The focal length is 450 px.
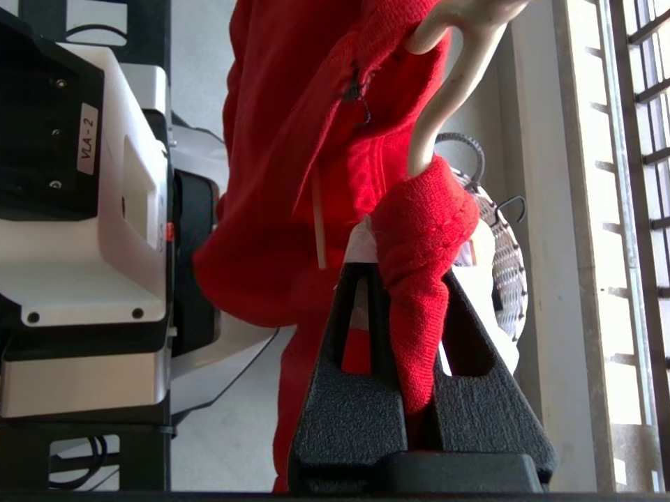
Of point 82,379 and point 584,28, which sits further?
point 584,28

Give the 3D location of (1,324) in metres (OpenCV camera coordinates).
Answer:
(-0.317, 0.070, 0.437)

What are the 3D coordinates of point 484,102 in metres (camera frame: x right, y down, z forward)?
(0.372, -0.371, 1.107)

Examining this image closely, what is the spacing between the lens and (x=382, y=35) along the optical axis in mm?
106

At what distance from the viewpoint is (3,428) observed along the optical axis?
41.8 cm

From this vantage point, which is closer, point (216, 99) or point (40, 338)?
point (40, 338)

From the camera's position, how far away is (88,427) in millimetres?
433

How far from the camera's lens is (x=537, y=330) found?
36.71 inches

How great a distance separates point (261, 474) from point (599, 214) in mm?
795

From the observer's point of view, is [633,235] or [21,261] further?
[633,235]

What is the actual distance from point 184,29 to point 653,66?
3.182 feet

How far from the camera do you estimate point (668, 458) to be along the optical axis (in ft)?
2.30

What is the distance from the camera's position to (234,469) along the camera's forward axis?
0.84 meters

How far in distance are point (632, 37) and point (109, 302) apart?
3.300 feet

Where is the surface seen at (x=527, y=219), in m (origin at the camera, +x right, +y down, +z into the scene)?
(0.431, -0.069, 0.984)

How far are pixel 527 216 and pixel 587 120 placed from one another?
23.4cm

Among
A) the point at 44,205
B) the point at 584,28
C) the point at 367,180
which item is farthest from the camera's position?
the point at 584,28

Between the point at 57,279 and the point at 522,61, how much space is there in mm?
1070

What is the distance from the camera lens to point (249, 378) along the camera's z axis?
885mm

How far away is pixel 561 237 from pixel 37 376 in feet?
2.85

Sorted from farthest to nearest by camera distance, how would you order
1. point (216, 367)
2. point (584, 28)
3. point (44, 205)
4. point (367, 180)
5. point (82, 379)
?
point (584, 28)
point (216, 367)
point (82, 379)
point (44, 205)
point (367, 180)

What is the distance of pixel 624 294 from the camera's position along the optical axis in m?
0.78

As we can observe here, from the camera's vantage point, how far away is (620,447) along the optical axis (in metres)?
0.72
